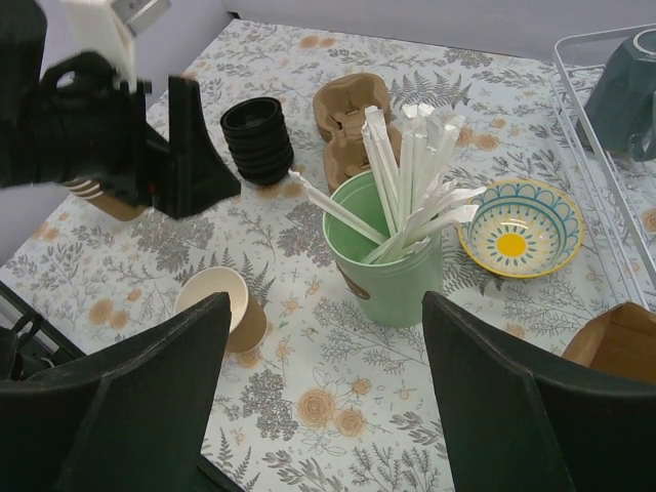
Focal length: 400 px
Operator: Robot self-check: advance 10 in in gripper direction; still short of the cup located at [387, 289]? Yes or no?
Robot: No
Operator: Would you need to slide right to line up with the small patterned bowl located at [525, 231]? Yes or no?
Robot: Yes
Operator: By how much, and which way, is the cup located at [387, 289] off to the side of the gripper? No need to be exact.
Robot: Right 2 in
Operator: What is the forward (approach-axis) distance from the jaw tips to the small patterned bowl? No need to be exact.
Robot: About 9 in
